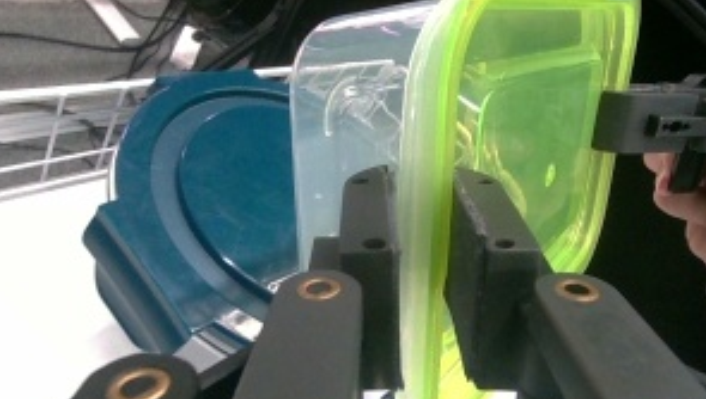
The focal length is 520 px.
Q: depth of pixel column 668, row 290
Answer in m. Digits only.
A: 0.983
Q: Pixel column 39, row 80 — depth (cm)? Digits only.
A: 140.7
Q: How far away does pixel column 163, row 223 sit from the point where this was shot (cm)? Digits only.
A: 17.1
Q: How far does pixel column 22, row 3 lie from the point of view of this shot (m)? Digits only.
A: 1.572
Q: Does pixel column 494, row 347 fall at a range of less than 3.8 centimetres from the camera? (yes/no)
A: no
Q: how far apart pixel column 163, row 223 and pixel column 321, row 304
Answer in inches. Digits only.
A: 4.5
